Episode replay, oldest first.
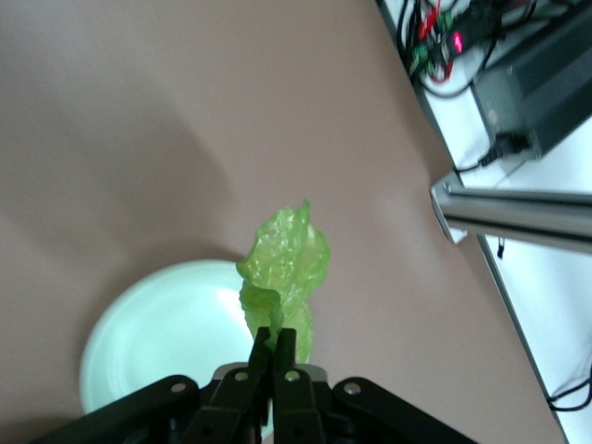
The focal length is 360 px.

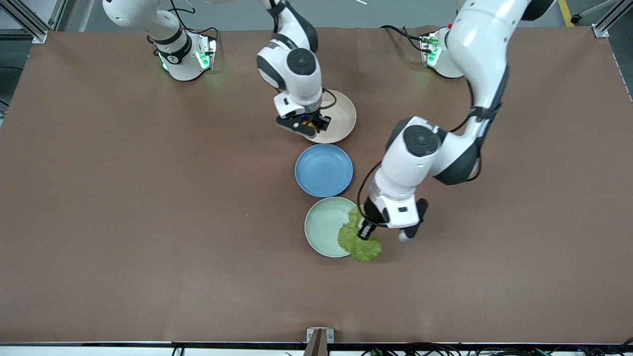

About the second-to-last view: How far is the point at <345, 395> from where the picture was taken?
approximately 10.6 cm
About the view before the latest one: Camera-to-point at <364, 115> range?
approximately 38.0 cm
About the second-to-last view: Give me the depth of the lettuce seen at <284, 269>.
approximately 16.8 cm
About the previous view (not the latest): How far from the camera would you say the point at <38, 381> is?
approximately 29.8 cm
